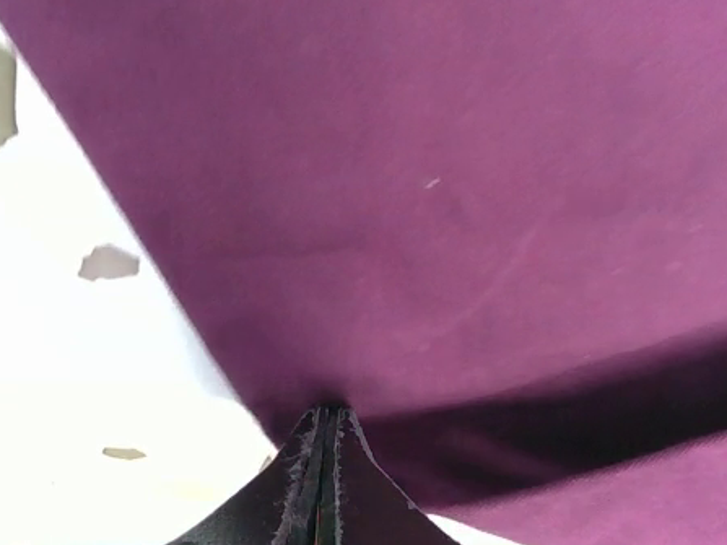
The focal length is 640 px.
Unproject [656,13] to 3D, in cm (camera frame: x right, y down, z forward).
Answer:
(4.5, -4.0, 10.0)

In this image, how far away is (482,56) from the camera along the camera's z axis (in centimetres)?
10.0

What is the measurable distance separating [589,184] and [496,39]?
3.4cm

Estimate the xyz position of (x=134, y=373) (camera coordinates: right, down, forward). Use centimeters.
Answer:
(-4.9, 2.1, 13.4)

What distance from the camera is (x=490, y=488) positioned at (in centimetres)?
16.8

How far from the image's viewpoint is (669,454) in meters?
0.163

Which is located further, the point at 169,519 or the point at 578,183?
the point at 169,519

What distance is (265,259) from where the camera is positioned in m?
0.118

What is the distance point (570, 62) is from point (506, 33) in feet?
0.040

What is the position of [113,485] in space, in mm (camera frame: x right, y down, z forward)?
(-64, 54, 157)

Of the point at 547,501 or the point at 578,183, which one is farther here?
the point at 547,501

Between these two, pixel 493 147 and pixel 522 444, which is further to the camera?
pixel 522 444

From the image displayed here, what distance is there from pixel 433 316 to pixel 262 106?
5.7cm

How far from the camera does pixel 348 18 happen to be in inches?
3.68

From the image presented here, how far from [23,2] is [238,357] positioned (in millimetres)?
74

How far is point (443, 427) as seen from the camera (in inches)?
6.20

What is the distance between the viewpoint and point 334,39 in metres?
0.095

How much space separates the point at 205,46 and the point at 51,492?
0.398ft

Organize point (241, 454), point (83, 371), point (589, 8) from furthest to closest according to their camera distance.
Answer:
1. point (241, 454)
2. point (83, 371)
3. point (589, 8)

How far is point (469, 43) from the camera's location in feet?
0.322

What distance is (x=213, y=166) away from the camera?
105 millimetres

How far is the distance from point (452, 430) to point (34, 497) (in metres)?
0.107

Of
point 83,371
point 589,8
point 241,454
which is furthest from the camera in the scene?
point 241,454
